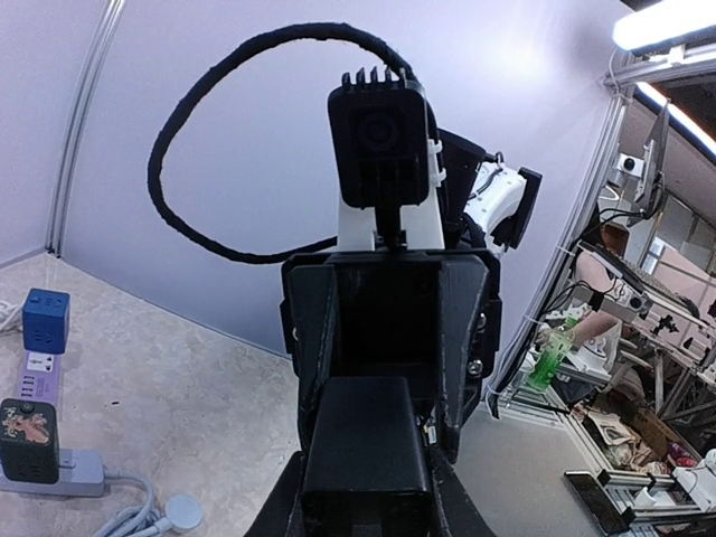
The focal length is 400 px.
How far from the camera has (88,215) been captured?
714 millimetres

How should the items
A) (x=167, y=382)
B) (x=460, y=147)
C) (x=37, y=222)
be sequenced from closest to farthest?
1. (x=460, y=147)
2. (x=167, y=382)
3. (x=37, y=222)

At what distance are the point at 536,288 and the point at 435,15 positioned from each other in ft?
1.847

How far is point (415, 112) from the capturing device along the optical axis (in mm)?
135

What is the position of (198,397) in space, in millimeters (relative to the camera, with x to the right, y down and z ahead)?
(-223, 179, 501)

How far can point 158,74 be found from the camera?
0.638m

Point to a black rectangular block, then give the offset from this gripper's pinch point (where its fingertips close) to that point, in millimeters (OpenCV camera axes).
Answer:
(364,459), offset (0, -12, -20)

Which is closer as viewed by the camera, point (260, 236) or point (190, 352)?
point (190, 352)

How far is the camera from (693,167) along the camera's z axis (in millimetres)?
3474

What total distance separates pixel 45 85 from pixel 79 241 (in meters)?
0.354

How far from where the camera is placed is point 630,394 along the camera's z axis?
2.926 m

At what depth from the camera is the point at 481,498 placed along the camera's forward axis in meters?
0.498

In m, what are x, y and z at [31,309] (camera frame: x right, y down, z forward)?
(-0.397, 0.049, 0.363)

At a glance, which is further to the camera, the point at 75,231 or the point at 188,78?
the point at 75,231

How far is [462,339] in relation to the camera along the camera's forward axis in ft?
0.392

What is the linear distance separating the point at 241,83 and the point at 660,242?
19.126ft

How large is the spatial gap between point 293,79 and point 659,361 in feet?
13.958

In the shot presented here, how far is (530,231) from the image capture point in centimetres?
71.5
